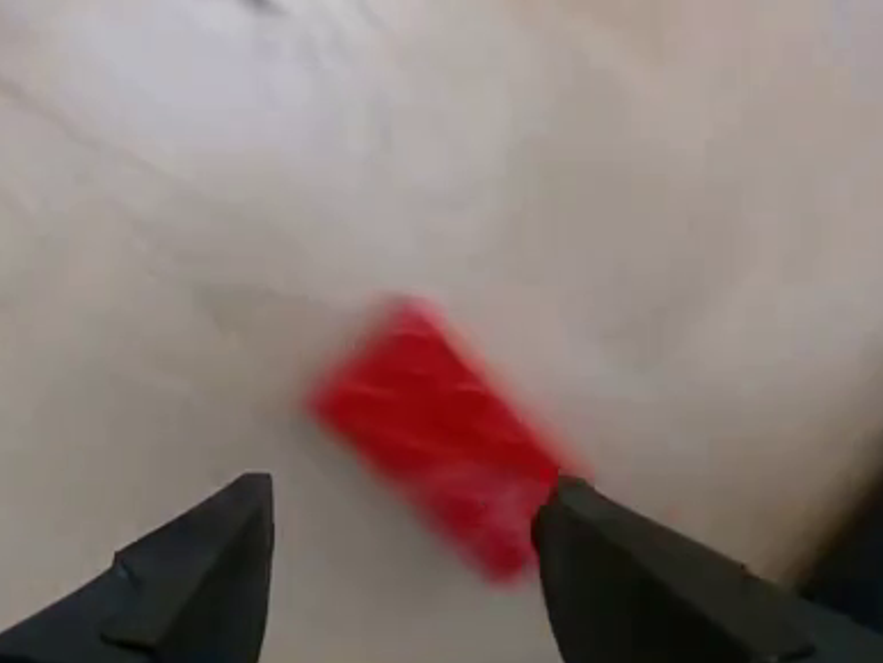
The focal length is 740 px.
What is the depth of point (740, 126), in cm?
17.3
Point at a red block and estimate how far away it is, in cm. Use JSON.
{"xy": [435, 435], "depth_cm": 16.8}
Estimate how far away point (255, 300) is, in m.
0.165
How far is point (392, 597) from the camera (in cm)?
18.1
